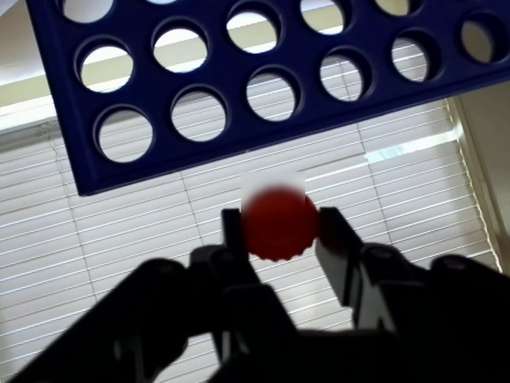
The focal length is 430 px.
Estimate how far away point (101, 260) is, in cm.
70.6
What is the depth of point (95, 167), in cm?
18.4
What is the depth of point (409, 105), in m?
0.199
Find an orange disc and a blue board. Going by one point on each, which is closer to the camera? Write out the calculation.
Orange disc: at (279, 223), depth ≈ 15.3 cm
Blue board: at (224, 72), depth ≈ 19.0 cm
Depths: 15.3 < 19.0
Closer to the camera: orange disc
